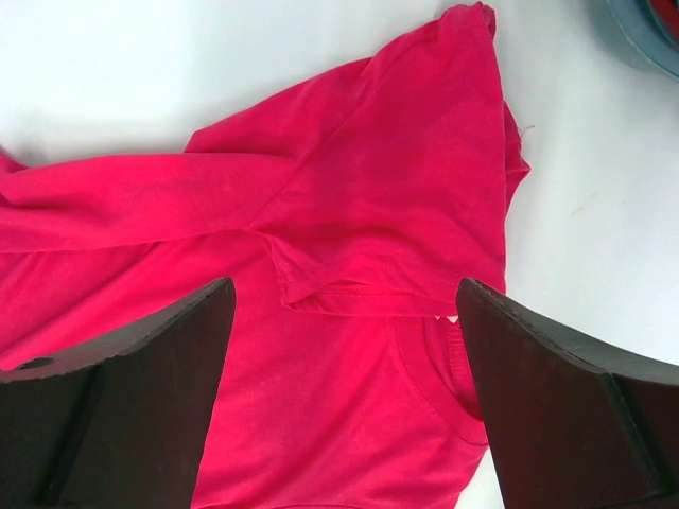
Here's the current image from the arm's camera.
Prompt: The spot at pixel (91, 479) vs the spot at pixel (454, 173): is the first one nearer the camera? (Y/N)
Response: Y

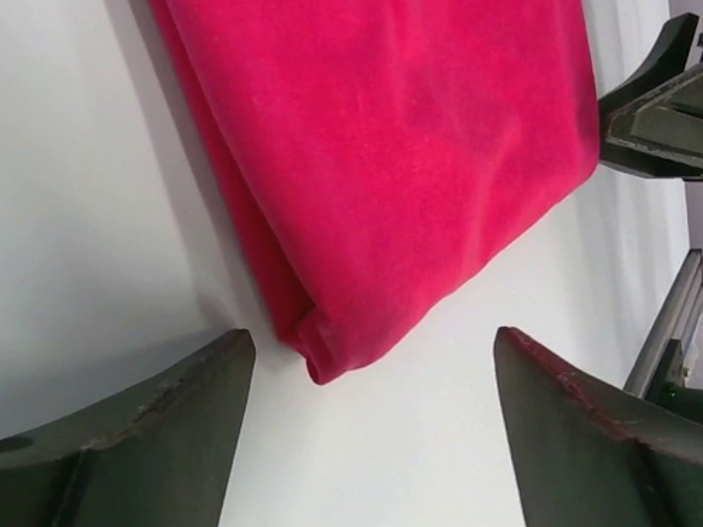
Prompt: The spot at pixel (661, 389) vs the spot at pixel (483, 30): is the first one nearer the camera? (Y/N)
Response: N

